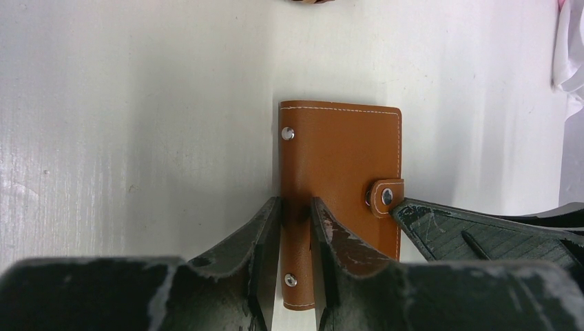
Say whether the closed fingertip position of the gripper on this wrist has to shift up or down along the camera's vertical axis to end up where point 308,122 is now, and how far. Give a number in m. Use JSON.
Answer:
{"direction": "up", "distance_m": 0.040}

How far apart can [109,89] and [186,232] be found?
61mm

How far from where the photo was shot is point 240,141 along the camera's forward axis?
0.134 metres

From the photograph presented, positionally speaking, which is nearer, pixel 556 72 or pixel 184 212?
pixel 184 212

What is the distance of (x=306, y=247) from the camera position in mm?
146

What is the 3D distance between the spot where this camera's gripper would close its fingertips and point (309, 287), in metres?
0.044

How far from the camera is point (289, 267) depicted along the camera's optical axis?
147 mm

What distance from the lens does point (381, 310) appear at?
0.129 ft

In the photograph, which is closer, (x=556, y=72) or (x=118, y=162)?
(x=118, y=162)

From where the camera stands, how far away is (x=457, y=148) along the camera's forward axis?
0.239m

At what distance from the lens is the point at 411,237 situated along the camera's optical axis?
0.160 m

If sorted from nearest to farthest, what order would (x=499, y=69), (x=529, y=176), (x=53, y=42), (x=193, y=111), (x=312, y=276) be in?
(x=53, y=42), (x=193, y=111), (x=312, y=276), (x=499, y=69), (x=529, y=176)

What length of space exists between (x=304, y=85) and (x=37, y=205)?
0.118m

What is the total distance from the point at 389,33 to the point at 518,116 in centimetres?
20.4

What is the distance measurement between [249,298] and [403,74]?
177 mm

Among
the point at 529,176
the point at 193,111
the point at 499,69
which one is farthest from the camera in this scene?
the point at 529,176

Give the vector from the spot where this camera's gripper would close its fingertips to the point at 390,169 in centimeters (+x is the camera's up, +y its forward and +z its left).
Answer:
(1.7, 2.2, -5.6)

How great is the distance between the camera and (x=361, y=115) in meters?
0.157

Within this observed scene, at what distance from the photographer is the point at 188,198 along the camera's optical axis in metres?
0.123

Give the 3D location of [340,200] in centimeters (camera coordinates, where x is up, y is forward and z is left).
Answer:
(-1.8, 15.5, -2.3)

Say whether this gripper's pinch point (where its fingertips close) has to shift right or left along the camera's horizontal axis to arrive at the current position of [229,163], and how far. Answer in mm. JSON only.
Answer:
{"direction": "left", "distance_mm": 28}

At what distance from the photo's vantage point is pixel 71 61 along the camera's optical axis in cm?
9.9

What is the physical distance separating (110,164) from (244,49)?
0.236ft

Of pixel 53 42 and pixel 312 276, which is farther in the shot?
pixel 312 276

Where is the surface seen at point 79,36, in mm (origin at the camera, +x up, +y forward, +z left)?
(44, 99, 73)

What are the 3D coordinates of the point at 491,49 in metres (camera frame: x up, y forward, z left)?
(0.102, 0.258, -0.171)

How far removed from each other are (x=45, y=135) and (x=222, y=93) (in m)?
0.063
